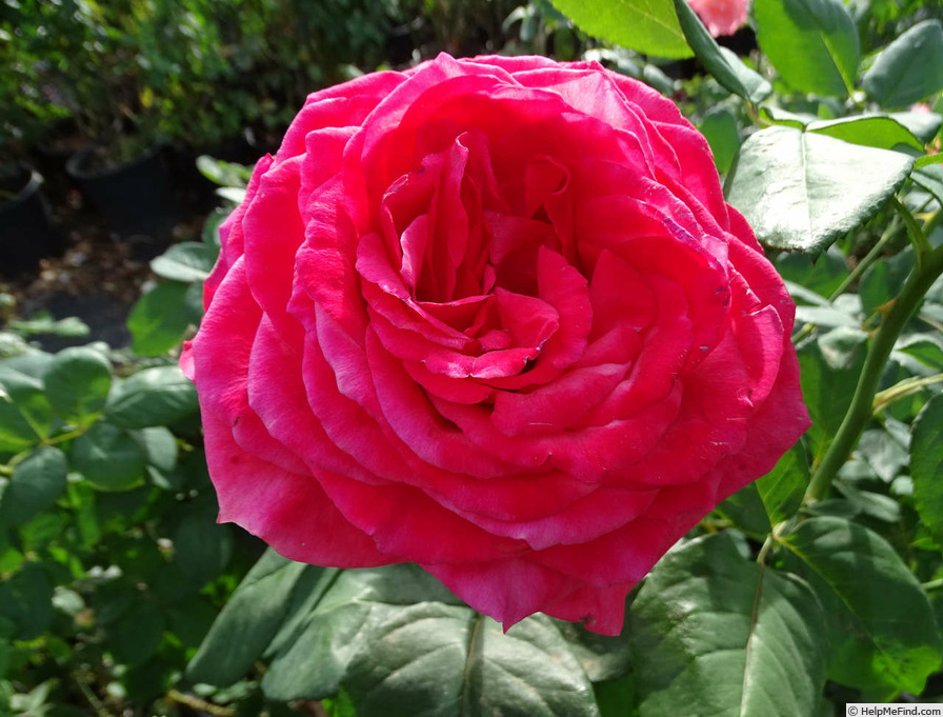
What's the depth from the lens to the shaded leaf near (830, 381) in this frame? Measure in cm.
24.0

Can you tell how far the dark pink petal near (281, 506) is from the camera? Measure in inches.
6.8

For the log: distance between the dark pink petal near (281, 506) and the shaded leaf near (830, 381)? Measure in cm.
14.0

